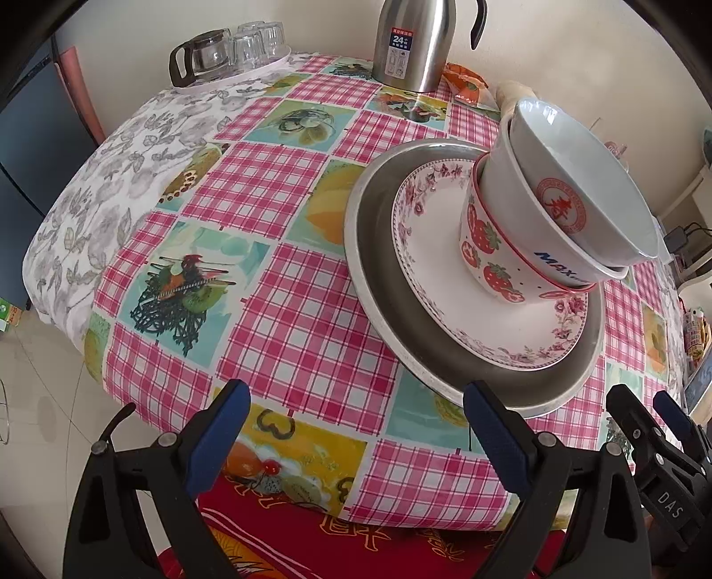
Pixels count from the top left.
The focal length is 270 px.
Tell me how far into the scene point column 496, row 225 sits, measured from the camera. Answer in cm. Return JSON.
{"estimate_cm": 12.4}
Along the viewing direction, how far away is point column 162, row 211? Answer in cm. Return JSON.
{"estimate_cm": 22.9}
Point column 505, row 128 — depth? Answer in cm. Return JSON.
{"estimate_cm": 10.5}
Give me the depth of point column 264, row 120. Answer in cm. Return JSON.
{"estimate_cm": 29.1}
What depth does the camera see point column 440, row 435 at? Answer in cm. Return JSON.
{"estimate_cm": 17.3}
